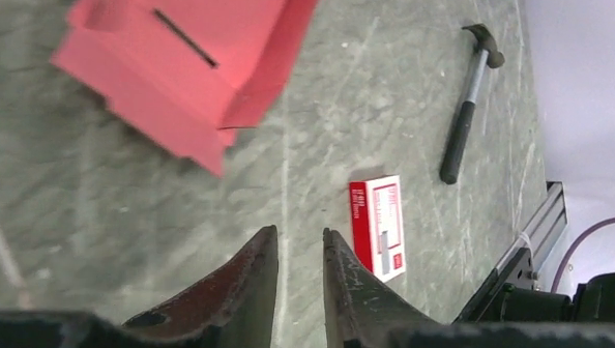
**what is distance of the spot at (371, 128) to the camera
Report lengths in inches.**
approx. 12.1 in

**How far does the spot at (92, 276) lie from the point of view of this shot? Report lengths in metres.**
approx. 0.173 m

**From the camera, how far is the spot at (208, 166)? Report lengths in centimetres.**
approx. 19.3 cm

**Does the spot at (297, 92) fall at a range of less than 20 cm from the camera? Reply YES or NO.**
NO

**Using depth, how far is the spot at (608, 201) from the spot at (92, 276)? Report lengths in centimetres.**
approx. 67.6 cm

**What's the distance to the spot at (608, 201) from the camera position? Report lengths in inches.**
approx. 24.3 in

